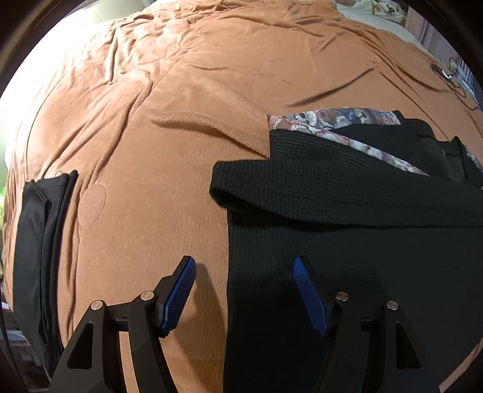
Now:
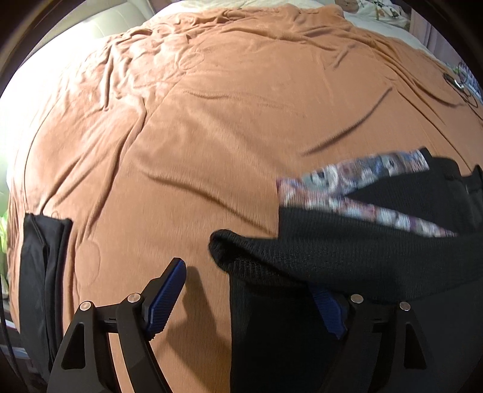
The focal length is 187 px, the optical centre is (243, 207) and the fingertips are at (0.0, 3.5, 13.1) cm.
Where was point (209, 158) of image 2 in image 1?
[212, 108]
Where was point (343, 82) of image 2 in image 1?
[328, 61]
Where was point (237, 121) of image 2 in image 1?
[234, 84]
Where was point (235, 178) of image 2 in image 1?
[233, 120]
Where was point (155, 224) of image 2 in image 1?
[164, 157]
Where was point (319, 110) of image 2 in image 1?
[303, 79]
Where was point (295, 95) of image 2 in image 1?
[284, 69]
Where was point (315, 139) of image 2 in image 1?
[298, 97]
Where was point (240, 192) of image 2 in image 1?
[237, 127]
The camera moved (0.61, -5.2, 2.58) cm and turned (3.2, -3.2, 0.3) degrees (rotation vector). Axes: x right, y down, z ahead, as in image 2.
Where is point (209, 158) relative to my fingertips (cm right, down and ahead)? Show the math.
Same point in image 1: (212, 108)
Lens distortion: too large to triangulate
Estimated depth ≈ 16.0 cm
Right of the camera ≈ -3.0 cm
Down from the camera ≈ -4.4 cm
From the fingertips = (right, down, depth) - fingertips = (-3.0, -4.4, 16.0) - (0.0, 3.5, 13.1) = (-3.0, -7.9, 2.9) cm
Is that point where the fingertips would close? no
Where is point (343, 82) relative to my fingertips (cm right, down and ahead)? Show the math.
Same point in image 1: (328, 61)
Lens distortion: too large to triangulate
Estimated depth ≈ 18.9 cm
Right of the camera ≈ 14.2 cm
Down from the camera ≈ -17.7 cm
From the fingertips = (right, down, depth) - fingertips = (14.2, -17.7, 18.9) - (0.0, 3.5, 13.1) = (14.2, -21.2, 5.8) cm
Is that point where the fingertips would close? no
